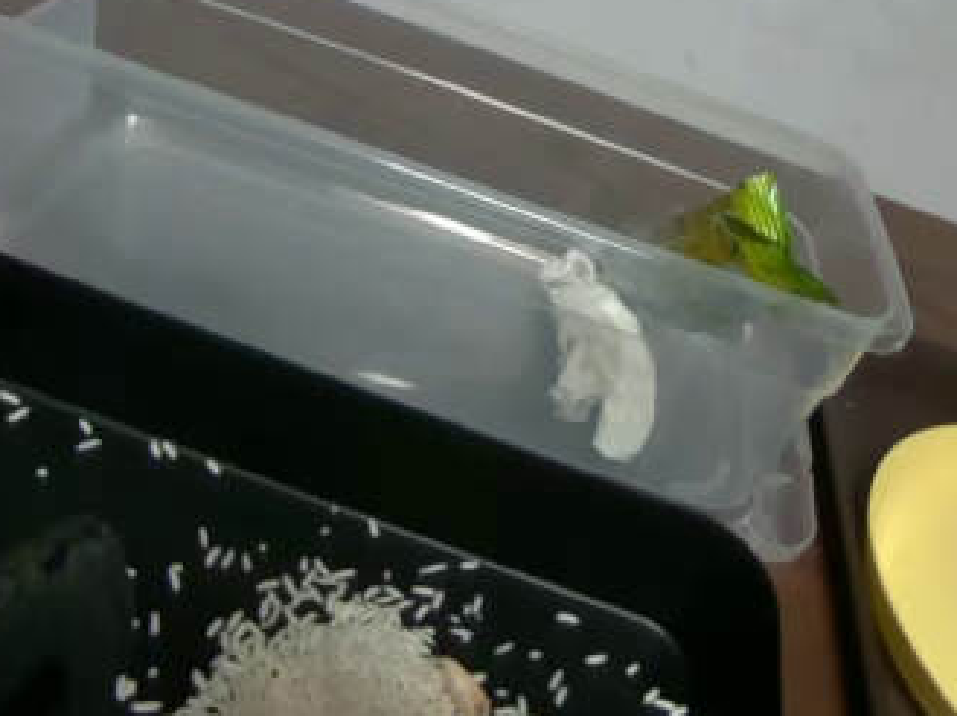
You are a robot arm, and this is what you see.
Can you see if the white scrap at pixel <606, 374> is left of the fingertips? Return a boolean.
False

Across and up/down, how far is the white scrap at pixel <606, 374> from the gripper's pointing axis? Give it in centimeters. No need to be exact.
2 centimeters to the right and 10 centimeters down.

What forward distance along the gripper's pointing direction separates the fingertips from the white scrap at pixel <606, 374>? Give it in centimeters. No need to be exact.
Roughly 18 centimeters.

